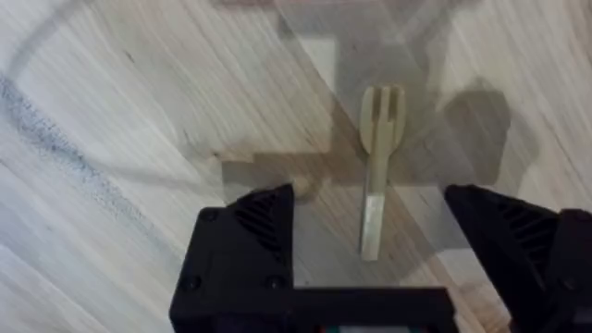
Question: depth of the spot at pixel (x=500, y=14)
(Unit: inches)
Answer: About 6.7 in

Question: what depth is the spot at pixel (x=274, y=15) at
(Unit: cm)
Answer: About 16.8 cm

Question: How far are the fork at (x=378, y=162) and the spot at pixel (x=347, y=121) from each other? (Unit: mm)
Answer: About 31 mm

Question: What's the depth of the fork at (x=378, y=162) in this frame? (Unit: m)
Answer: About 0.198 m

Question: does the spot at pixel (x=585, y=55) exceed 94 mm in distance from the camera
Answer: Yes

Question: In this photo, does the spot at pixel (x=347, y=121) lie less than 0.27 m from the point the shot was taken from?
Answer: Yes

